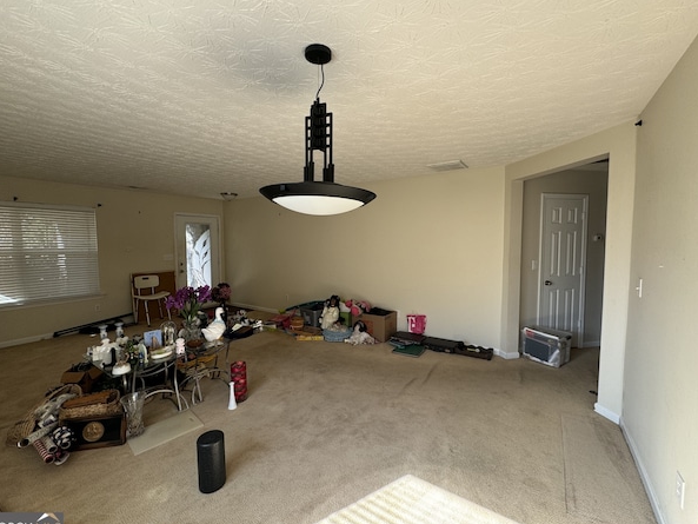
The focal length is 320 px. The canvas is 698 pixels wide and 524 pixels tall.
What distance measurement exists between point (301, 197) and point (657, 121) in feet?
7.25

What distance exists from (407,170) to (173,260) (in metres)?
4.93

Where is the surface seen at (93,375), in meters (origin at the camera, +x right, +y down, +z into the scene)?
(-2.32, 1.03, 2.97)

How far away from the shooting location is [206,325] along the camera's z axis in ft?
10.3

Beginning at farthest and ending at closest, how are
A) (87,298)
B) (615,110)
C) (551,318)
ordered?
(87,298)
(551,318)
(615,110)

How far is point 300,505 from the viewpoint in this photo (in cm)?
179

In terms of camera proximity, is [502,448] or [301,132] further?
[301,132]

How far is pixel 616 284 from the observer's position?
8.21 feet

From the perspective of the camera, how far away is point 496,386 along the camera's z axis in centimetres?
315

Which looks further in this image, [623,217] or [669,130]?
[623,217]

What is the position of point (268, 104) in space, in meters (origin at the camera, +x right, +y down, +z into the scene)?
(-0.53, -1.06, 2.14)

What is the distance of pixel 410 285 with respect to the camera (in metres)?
4.67

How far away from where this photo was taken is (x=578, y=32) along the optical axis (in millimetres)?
1343

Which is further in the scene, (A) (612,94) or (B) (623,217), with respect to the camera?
(B) (623,217)

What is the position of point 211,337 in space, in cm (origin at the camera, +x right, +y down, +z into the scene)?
(-118, 65, 279)

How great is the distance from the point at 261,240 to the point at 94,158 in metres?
3.29

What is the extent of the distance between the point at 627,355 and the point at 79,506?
145 inches

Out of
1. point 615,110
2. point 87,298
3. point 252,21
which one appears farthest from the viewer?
point 87,298

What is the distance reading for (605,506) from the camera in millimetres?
1737

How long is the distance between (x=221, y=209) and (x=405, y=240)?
14.7 feet

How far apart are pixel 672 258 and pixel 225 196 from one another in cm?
636

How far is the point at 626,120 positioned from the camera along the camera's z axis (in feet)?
7.72

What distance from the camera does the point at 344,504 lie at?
1786 millimetres
